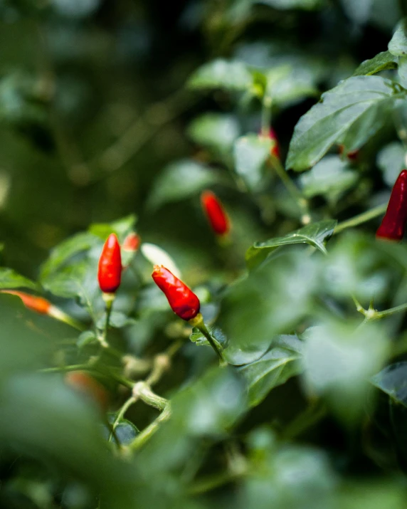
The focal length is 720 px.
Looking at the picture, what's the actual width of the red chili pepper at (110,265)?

It's about 0.008 metres across.

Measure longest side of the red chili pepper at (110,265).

Estimated 0.022 metres.

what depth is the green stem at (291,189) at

Around 0.301 metres.

